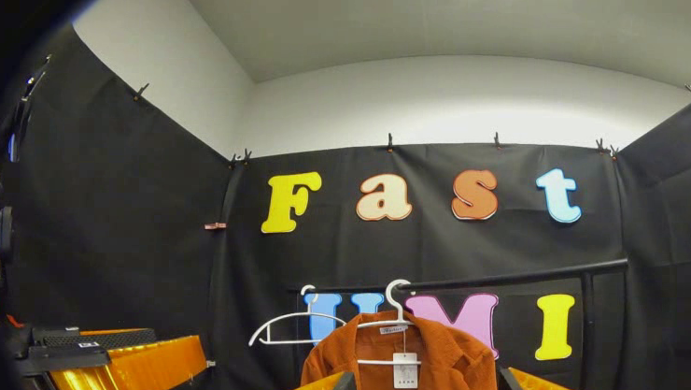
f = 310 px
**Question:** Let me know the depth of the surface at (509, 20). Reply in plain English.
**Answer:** The estimated depth of the surface at (509, 20) from the camera is 170.1 centimeters.

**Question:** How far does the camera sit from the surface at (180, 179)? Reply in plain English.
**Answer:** The image puts the surface at (180, 179) at a depth of 122.1 centimeters.

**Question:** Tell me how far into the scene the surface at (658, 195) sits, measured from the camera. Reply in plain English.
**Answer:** Relative to the camera, the surface at (658, 195) sits at a depth of 71.9 centimeters.

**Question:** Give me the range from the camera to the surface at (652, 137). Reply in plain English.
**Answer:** Looking through the camera, the surface at (652, 137) is about 83.9 centimeters away.

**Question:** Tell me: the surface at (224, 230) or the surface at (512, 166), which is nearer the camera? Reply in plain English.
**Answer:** For the surface at (224, 230) versus the surface at (512, 166), closer to the camera is the surface at (512, 166).

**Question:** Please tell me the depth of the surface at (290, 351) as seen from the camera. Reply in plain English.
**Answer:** Seen from the camera, the surface at (290, 351) lies at a depth of 103.3 centimeters.

